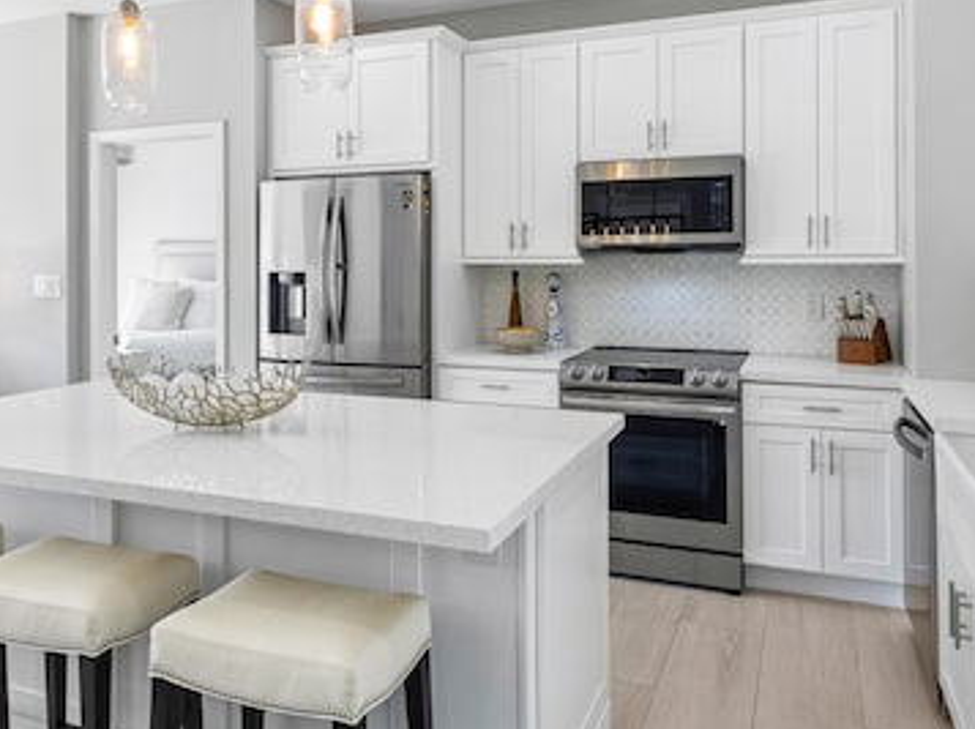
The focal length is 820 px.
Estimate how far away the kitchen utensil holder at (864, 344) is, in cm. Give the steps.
Endpoints: (835, 344), (891, 344)
Real size ≈ 24.6 cm
Apparent size = 891 - 835 = 56 px
Distance = focal length * real size / apparent size = 820 * 24.6 / 56 = 360.2 cm
